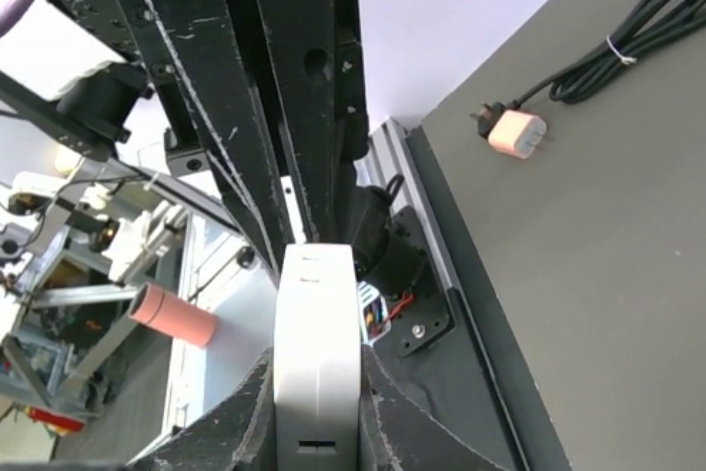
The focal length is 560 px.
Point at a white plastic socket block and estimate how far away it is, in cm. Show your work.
Pixel: (317, 326)
Edges: (275, 398), (358, 398)
Apparent size = 358 - 275 = 83 px
True size ~ 1.6 cm
Depth = focal length * true size / apparent size = 560 * 1.6 / 83 = 10.8 cm
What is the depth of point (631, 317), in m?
0.42
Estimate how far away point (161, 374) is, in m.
3.06
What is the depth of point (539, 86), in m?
0.58
